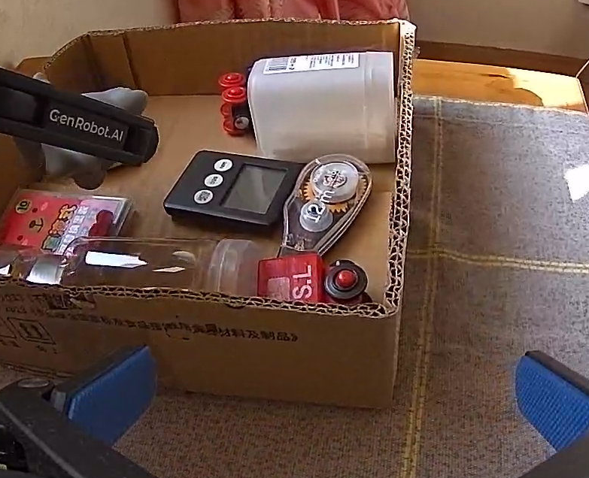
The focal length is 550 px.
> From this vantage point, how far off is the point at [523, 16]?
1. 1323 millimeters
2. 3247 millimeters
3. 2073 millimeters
1
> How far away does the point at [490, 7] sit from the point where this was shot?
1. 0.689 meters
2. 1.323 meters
2
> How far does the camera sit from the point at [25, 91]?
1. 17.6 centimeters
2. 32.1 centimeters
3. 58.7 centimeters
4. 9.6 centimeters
1
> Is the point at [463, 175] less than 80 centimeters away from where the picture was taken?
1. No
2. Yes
2
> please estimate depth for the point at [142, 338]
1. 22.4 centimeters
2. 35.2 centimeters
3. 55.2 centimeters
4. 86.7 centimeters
1
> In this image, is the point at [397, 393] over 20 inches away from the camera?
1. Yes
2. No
2
